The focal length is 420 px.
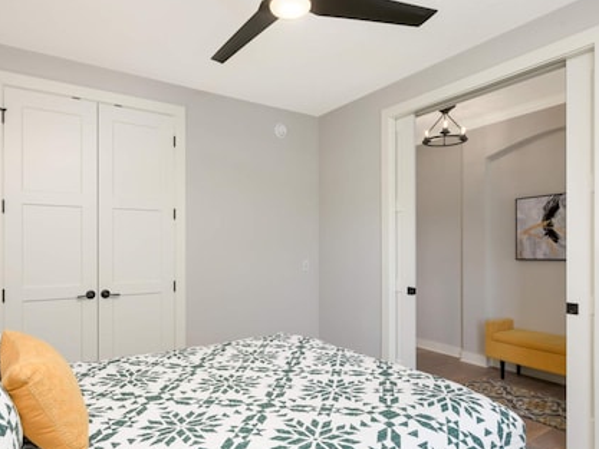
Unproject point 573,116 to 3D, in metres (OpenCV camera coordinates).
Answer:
(1.62, -0.63, 2.56)

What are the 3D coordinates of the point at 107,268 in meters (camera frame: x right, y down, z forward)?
(-1.53, 0.36, 3.23)

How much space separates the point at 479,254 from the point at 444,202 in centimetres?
80

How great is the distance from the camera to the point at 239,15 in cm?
260

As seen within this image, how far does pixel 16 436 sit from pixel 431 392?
55.5 inches

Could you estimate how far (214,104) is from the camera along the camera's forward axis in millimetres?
3853

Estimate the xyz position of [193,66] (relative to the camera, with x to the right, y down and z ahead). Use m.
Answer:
(-0.83, -1.23, 3.29)

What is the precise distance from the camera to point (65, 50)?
9.85 ft

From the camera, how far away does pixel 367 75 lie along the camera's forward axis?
353cm

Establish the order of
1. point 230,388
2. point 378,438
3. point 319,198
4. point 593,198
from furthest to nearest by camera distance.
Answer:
point 319,198 → point 593,198 → point 230,388 → point 378,438

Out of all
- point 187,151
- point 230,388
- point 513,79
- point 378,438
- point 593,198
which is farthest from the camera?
point 187,151

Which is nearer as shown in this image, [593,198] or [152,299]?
[593,198]

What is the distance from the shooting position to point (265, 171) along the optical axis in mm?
4148

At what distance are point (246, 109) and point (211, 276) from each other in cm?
163

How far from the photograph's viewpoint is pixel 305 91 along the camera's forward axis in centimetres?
384

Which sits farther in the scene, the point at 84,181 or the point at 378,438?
the point at 84,181

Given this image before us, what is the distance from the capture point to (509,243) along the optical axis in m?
4.68

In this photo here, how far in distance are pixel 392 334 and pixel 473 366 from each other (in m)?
1.66

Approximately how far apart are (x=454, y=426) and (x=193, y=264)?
2717 millimetres

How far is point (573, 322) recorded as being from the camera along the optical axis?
247 centimetres

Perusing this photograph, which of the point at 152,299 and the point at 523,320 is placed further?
the point at 523,320

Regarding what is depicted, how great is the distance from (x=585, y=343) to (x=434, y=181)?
128 inches

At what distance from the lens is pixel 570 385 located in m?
2.46
